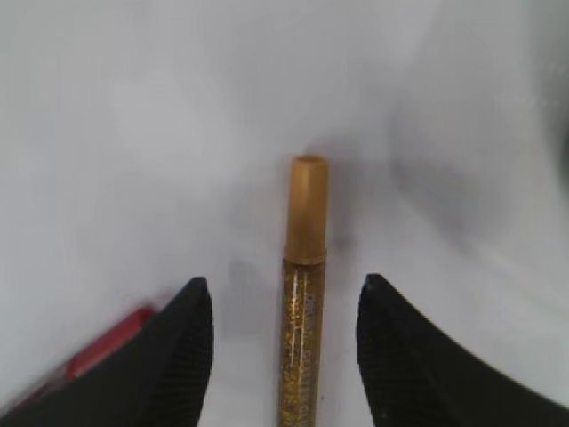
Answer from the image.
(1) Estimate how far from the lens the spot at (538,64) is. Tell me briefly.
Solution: Depth: 13.1 cm.
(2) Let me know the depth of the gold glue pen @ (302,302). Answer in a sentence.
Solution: The camera is 13.8 cm from the gold glue pen @ (302,302).
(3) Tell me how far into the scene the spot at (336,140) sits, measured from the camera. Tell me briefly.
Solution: About 13.7 cm from the camera.
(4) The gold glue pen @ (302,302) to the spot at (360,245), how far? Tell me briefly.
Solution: Just about 2.8 cm.
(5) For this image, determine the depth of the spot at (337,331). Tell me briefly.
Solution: 15.6 cm from the camera.
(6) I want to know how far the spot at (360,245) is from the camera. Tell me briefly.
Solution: Somewhere near 14.7 cm.
